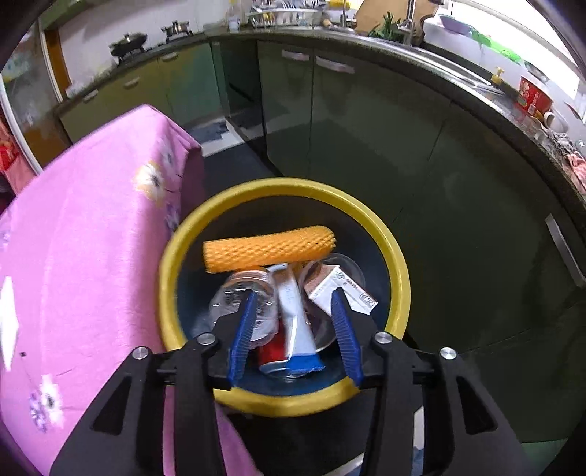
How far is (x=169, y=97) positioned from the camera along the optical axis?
1.254 metres

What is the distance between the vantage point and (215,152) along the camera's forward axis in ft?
4.539

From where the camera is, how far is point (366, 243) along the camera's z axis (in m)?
0.235

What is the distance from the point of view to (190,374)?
57mm

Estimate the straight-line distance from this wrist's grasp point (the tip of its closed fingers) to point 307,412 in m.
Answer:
0.088

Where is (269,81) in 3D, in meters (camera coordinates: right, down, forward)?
(-0.090, -0.646, 0.741)

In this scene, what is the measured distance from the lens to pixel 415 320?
2.018 feet

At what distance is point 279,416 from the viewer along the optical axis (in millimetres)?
127

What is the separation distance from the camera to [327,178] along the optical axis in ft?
2.454

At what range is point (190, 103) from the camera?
139.5 cm

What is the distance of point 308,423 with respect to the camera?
1.952ft

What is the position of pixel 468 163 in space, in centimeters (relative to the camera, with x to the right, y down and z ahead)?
(29.9, -13.3, 27.6)

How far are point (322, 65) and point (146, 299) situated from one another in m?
0.586

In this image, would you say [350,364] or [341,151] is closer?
[350,364]

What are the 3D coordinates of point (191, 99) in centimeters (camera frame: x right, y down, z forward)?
(-77.5, -110.4, 137.2)

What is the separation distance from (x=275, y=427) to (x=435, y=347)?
60.1cm

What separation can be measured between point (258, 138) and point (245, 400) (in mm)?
1278

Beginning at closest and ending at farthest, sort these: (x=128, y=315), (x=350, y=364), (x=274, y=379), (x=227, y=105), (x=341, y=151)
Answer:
(x=350, y=364), (x=128, y=315), (x=274, y=379), (x=341, y=151), (x=227, y=105)

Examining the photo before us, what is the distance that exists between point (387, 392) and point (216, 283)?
9.18 inches

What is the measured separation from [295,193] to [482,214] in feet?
1.098

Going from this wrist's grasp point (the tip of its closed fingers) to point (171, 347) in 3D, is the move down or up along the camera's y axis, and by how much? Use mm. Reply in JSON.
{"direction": "down", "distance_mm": 50}

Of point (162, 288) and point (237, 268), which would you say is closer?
point (162, 288)

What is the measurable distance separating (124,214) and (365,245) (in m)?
0.251

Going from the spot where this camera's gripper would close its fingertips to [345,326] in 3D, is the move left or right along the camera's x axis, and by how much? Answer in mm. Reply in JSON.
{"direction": "right", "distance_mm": 22}

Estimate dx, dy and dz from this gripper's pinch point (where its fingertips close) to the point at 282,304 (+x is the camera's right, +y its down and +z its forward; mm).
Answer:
(-10, 31, 108)

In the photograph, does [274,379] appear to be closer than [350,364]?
No

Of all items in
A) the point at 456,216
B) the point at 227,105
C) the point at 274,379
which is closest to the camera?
the point at 274,379
